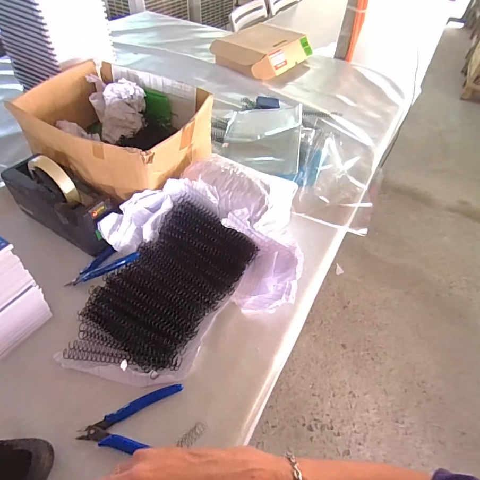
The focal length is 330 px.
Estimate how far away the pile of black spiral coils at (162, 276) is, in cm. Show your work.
Edges: (208, 209), (99, 363)
Actual size ≈ 28.7 cm
Size in the image = sqrt((208 - 99)^2 + (363 - 209)^2) = 189 px
Depth = focal length * actual size / size in the image = 330 * 28.7 / 189 = 50.1 cm
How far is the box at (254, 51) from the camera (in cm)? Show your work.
Edges: (221, 65), (305, 34)
Actual size ≈ 29.7 cm
Size in the image = sqrt((305 - 221)^2 + (65 - 34)^2) = 90 px
Depth = focal length * actual size / size in the image = 330 * 29.7 / 90 = 108.9 cm
